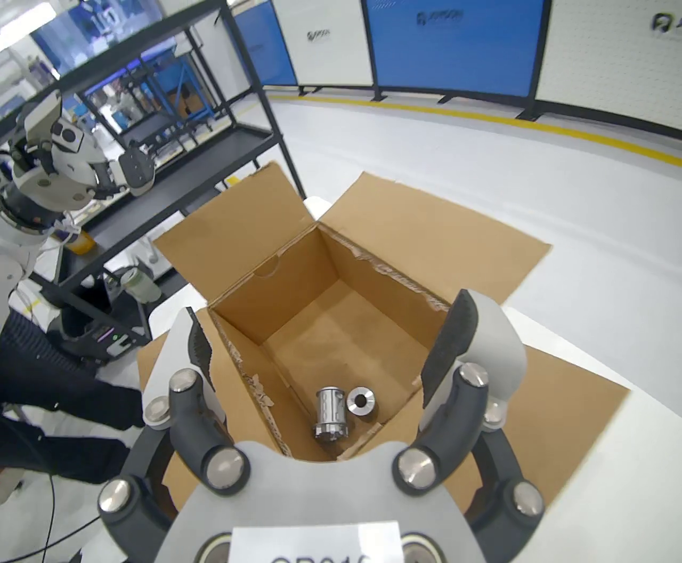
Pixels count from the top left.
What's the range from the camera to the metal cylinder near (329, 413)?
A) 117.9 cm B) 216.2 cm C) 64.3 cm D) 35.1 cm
D)
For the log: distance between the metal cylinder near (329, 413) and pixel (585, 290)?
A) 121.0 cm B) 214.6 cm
A)
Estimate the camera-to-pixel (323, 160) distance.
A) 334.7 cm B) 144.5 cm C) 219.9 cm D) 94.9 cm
C)
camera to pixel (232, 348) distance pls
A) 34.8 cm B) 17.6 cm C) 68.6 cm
A)
